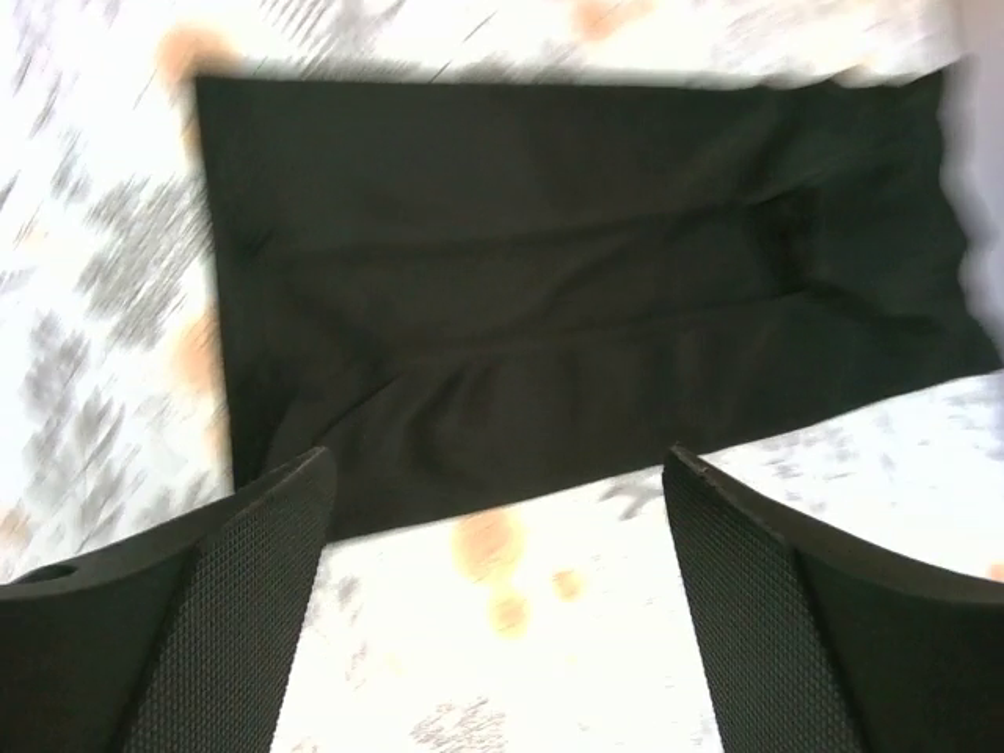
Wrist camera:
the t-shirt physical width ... 23.1 cm
